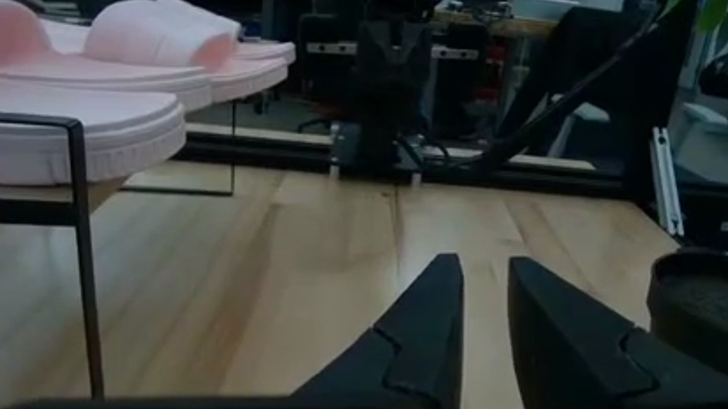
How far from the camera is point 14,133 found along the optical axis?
24.3 cm

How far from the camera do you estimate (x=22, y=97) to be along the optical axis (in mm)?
290

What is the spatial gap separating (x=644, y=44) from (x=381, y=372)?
0.741 metres

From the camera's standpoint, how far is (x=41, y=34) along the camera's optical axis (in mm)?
410

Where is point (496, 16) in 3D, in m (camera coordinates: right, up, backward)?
(0.518, 0.734, -2.164)

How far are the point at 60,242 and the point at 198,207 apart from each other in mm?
133

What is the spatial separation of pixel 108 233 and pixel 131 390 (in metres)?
0.226

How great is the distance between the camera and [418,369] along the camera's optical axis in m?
0.064

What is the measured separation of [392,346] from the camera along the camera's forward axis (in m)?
0.070

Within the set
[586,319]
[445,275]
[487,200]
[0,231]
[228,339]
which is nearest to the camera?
[586,319]

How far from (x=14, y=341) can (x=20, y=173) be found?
202 mm

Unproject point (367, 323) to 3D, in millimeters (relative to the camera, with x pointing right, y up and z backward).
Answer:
(4, -91, -442)

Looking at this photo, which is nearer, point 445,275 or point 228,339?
point 445,275

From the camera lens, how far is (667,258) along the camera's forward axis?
0.364 m

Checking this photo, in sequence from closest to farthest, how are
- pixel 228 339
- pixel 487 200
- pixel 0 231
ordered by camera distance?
pixel 228 339 → pixel 0 231 → pixel 487 200

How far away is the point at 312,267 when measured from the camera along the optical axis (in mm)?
520

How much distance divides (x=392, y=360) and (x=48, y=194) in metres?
0.231

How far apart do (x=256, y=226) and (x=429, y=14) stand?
27.9 cm

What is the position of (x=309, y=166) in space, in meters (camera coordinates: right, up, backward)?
(-0.069, 0.050, -0.759)

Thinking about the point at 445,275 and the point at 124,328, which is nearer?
the point at 445,275

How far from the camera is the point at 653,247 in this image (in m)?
0.614

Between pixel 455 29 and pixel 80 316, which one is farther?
pixel 455 29

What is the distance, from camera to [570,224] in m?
0.662
